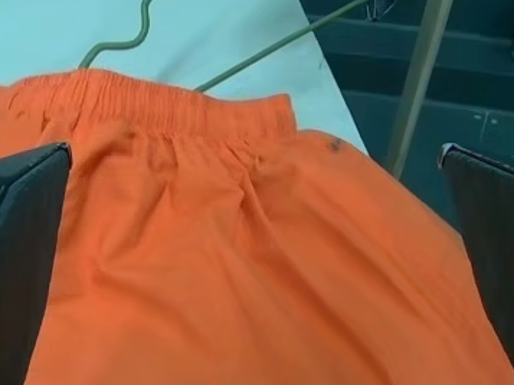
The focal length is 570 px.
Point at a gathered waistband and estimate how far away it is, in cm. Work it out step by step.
Position in the image: (89, 95)
Endpoints: (10, 86), (294, 122)
Size in pixels = √((294 − 10)² + (122 − 86)²) = 286 px
True size ≈ 17.7 cm
Distance = focal length × true size / size in pixels = 570 × 17.7 / 286 = 35.3 cm
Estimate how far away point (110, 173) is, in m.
0.308
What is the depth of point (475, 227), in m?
0.096
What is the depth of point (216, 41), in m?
0.451
